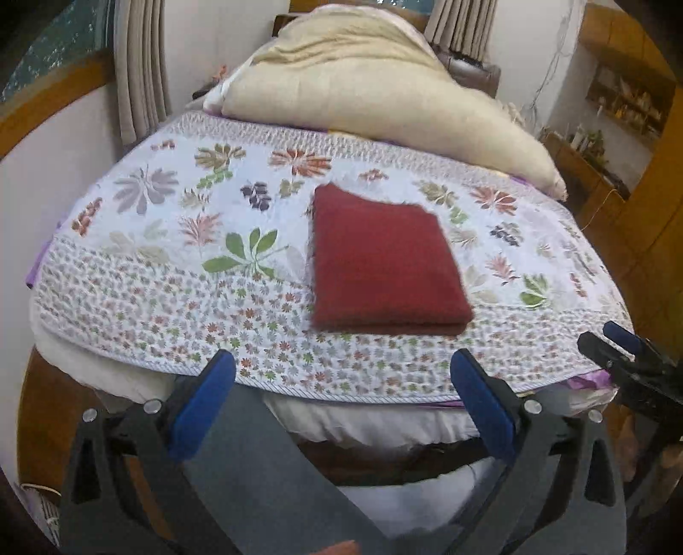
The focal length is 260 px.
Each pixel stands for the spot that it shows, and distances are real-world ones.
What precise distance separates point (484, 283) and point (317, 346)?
0.33 m

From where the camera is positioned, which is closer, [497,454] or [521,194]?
[497,454]

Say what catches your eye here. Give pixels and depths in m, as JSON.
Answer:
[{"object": "folded red garment", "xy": [384, 261], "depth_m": 0.390}, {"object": "floral quilt", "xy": [179, 265], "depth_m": 0.350}]

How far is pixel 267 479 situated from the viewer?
0.20 metres

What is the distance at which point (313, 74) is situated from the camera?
0.69m

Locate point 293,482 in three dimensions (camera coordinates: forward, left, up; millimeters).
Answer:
(210, 52, -210)

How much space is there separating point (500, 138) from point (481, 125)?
0.11 metres

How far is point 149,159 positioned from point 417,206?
0.67 meters

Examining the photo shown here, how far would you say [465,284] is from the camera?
1.438 ft

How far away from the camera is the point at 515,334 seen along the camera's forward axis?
39.5 cm

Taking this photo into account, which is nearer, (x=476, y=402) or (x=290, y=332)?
(x=476, y=402)

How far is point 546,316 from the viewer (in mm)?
425

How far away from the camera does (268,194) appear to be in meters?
0.50

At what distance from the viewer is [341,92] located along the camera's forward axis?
0.70m

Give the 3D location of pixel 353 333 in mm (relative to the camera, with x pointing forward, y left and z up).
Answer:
(352, -13, -72)

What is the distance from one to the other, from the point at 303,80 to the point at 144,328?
33.88 inches

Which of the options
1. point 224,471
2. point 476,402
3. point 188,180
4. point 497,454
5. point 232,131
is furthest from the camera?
point 232,131

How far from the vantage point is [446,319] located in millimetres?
360
